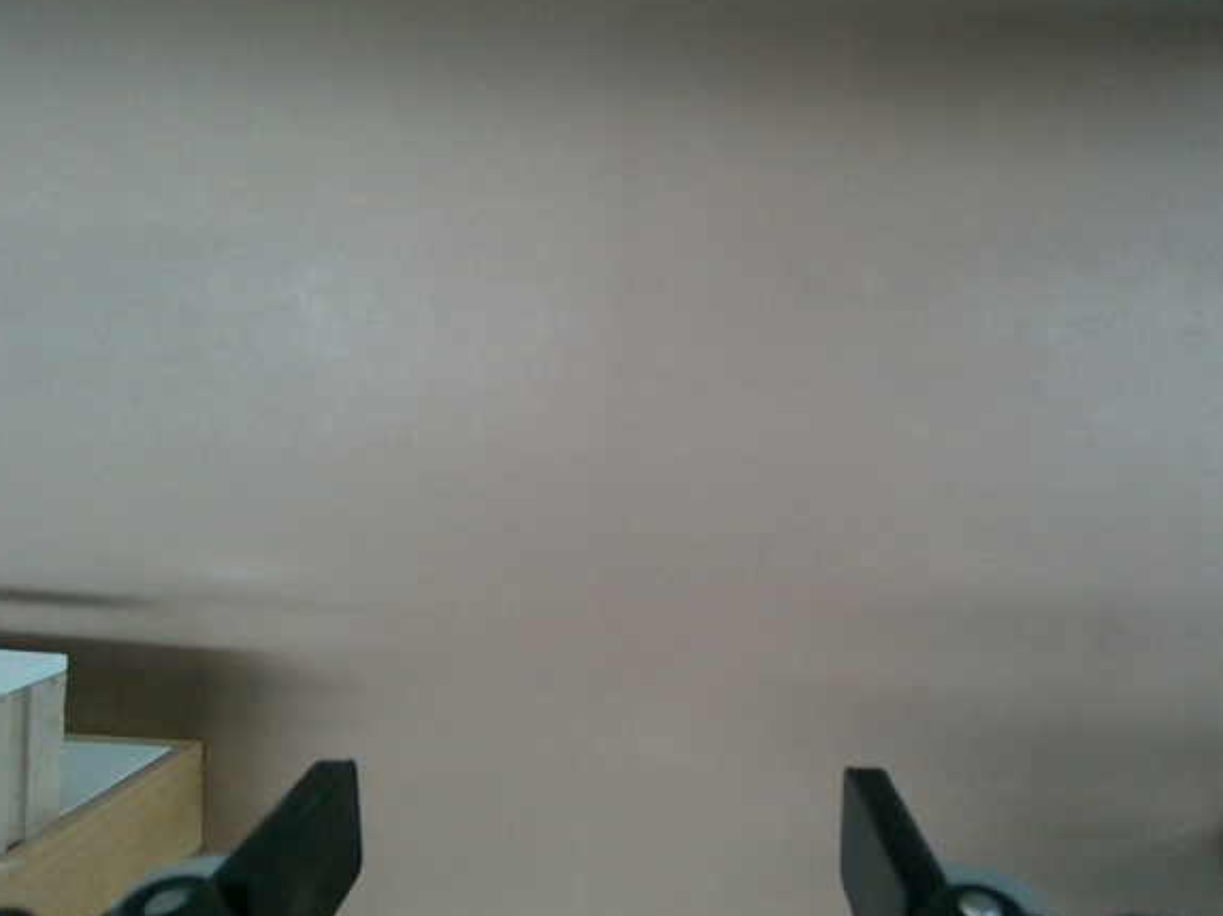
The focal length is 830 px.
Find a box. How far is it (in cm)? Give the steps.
Location: (20, 684)
Opposite edges: (21, 652), (21, 840)
Apparent size = 840 − 652 = 188 px
True size ≈ 9.6 cm
Distance from the camera = focal length × true size ÷ apparent size = 830 × 9.6 ÷ 188 = 42.4 cm
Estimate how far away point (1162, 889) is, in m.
0.555
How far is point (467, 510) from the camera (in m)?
0.549
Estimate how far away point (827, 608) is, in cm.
54.7
